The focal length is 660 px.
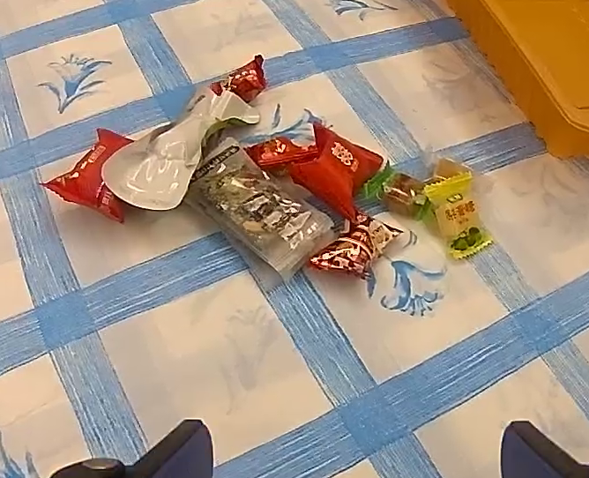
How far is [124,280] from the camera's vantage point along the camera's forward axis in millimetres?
340

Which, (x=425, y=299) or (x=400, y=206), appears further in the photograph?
(x=400, y=206)

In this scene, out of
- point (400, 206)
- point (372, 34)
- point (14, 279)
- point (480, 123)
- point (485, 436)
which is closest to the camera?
point (485, 436)

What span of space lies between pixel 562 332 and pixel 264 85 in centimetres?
23.5

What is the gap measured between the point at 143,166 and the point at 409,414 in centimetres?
18.8

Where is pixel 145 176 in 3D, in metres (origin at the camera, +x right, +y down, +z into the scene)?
(-0.079, -0.033, 0.342)

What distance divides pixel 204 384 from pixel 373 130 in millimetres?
199

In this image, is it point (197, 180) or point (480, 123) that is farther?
point (480, 123)

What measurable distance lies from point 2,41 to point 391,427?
1.271 feet

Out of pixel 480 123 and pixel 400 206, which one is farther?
pixel 480 123

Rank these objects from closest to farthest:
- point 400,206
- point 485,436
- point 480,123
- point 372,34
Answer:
point 485,436, point 400,206, point 480,123, point 372,34

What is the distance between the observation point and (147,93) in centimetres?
42.2

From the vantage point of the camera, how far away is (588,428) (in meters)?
0.307

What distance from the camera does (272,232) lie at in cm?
34.0

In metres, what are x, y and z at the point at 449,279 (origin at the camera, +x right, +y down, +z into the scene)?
(0.085, 0.022, 0.355)

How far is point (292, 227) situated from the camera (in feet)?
1.125

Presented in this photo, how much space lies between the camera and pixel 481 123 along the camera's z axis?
0.431m

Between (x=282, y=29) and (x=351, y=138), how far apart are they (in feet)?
0.391

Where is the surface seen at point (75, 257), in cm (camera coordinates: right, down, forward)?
(-12.0, 0.9, 34.6)

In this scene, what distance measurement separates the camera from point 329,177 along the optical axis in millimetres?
355

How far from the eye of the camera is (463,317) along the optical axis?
343 mm

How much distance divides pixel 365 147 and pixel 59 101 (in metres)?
0.204

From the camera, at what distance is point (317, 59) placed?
0.454 m
